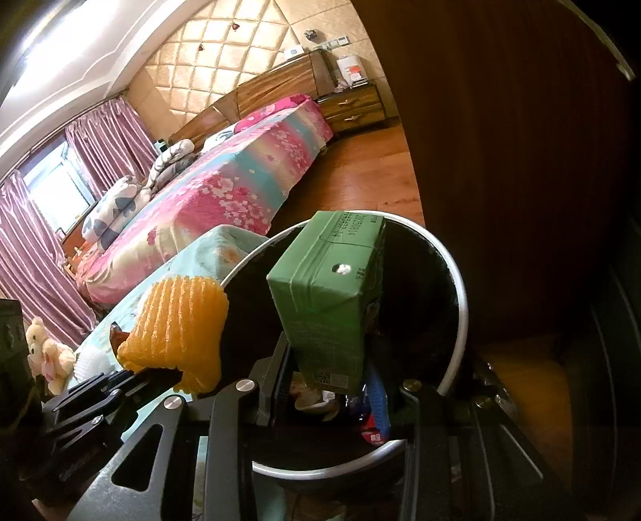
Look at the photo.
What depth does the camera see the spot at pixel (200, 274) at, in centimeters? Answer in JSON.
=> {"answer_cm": 29.4}
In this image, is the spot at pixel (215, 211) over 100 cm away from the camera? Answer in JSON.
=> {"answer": false}
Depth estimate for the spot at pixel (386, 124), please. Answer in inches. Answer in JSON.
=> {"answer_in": 66.3}
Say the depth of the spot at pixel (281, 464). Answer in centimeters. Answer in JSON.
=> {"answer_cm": 9.9}
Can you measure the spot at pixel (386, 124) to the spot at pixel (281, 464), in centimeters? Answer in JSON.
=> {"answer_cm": 214.0}
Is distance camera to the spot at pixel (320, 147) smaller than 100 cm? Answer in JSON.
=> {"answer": false}
